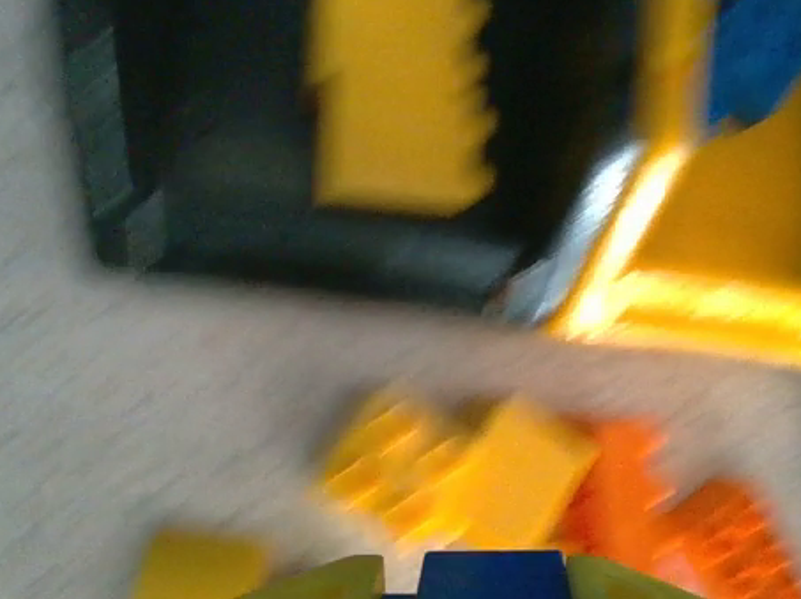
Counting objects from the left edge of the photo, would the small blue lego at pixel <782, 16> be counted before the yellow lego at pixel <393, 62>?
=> No
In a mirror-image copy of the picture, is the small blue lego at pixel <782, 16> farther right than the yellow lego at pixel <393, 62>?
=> No
